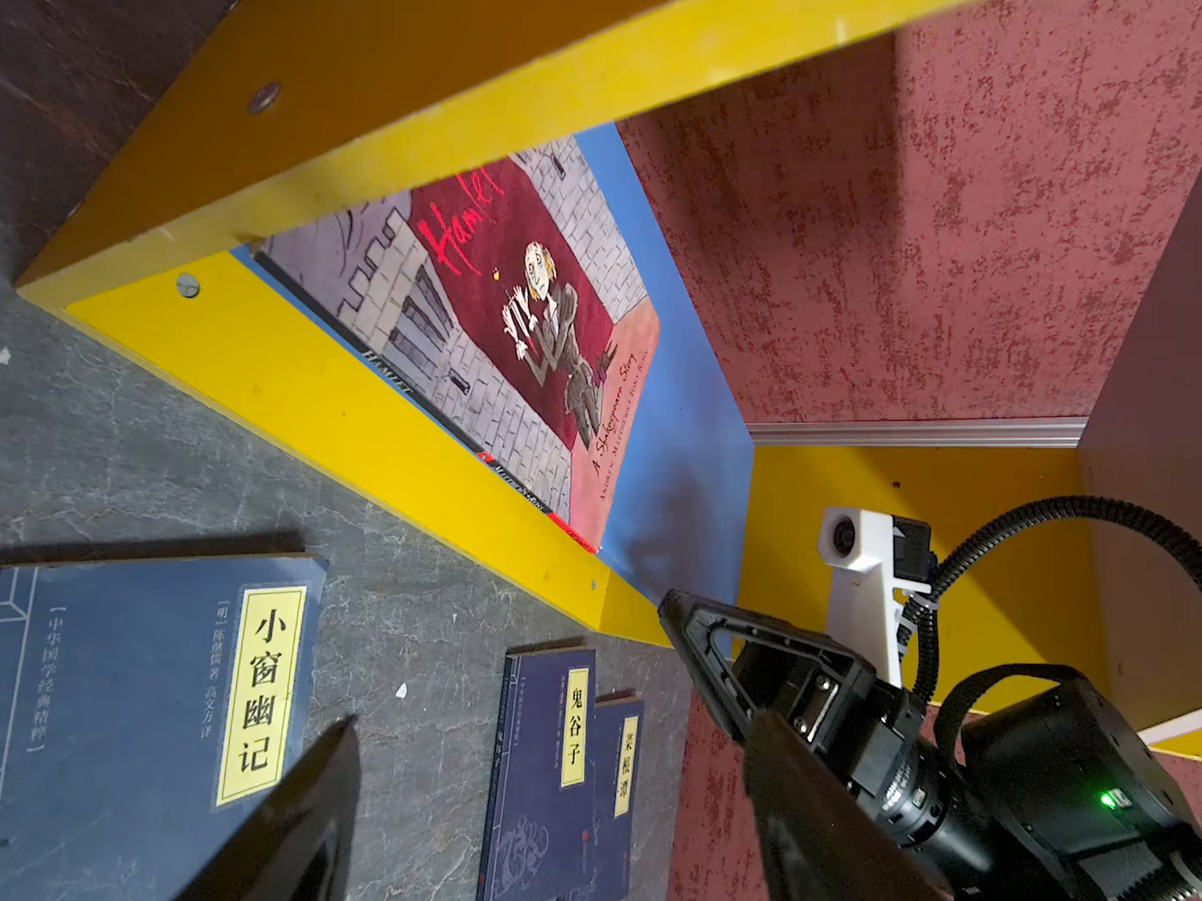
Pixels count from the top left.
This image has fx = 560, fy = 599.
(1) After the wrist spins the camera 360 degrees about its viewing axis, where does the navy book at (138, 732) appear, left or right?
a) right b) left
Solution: b) left
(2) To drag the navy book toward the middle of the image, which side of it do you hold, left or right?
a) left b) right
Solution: b) right
